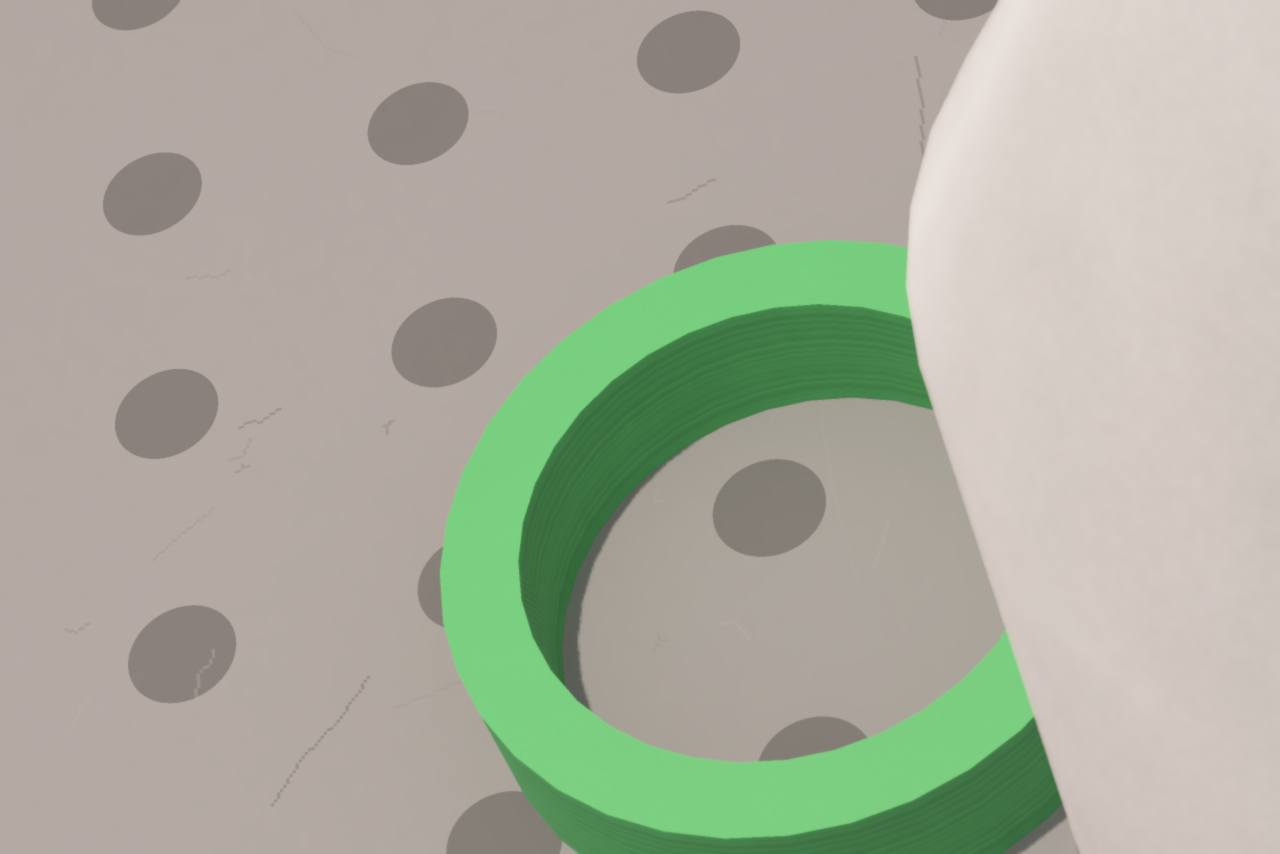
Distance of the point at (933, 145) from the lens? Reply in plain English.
About 30.7 centimetres from the camera.
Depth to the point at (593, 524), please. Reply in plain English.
Around 58.4 centimetres.
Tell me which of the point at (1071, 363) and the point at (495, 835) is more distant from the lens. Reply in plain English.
The point at (495, 835) is the farther one.
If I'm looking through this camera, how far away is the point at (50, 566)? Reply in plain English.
Around 60.8 centimetres.
